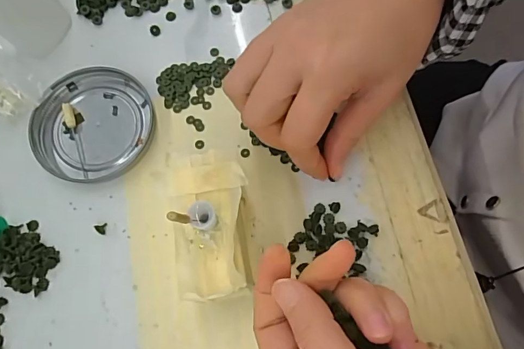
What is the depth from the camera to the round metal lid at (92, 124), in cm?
26.8
